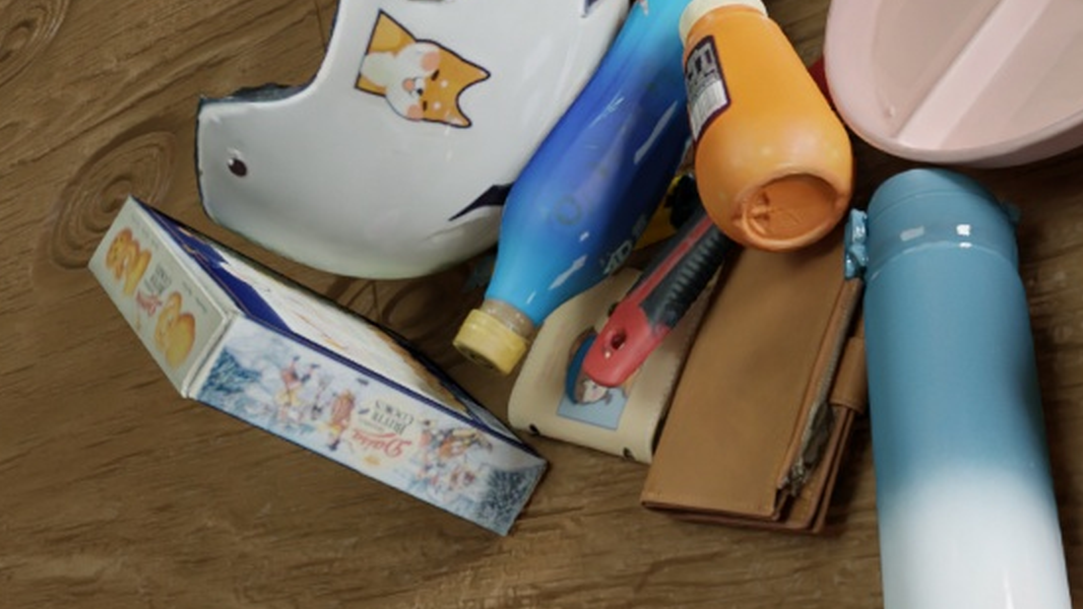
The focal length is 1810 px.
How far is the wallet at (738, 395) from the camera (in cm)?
75.6
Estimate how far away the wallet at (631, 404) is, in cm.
84.4
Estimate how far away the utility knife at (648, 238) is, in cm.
91.9
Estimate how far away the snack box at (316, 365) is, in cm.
87.1
